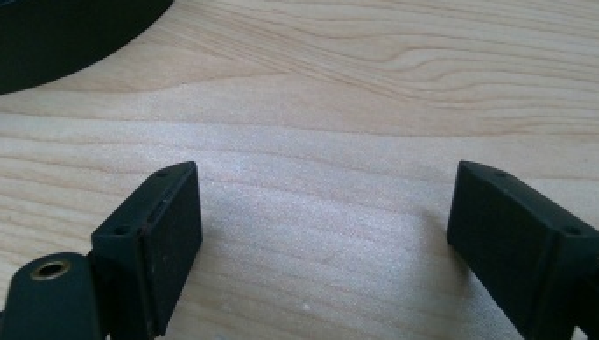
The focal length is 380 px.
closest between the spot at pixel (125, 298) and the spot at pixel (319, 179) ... the spot at pixel (125, 298)
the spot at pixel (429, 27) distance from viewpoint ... 14.4 cm
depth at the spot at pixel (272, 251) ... 10.3 cm
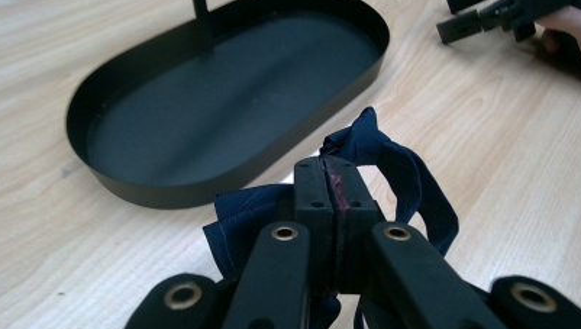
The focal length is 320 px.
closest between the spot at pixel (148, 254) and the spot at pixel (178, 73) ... the spot at pixel (148, 254)
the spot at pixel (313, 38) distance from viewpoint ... 33.2 cm
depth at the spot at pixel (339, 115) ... 27.2 cm
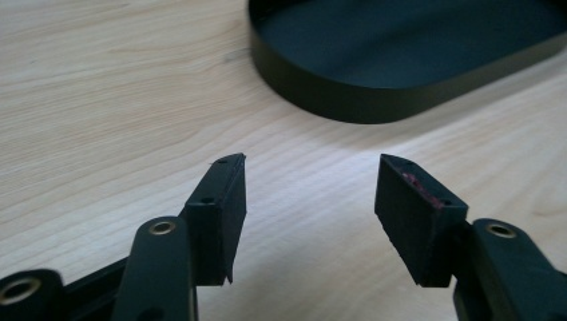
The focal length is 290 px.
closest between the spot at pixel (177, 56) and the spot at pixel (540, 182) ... the spot at pixel (540, 182)
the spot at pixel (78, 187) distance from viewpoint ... 14.6 cm
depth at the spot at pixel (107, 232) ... 13.5 cm
